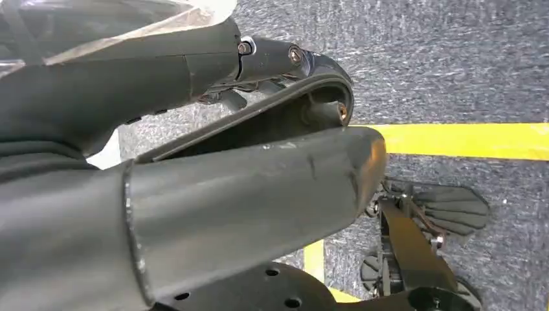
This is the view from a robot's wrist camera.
What is the direct line distance between point <526, 77> and point <151, 138> in meters? Tell me briefly.
=> I get 1.269 m.
Range to point <483, 86> in meters? Tell me briefly.
=> That's 0.502 m.
Give the depth of point <526, 77> relative to the camera. Give it in meters. Tell me briefly.
=> Around 0.465 m.
What's the depth to point <502, 262> in meters? Tell me briefly.
=> Depth: 0.530 m.
Distance of point <151, 138> from the lens in meters? Tell me briefly.
=> 1.249 m or so.
Report the point-to-point distance between point <483, 86> and point <502, 262>. Give it in meters. Tell me briefly.
=> The distance is about 0.339 m.
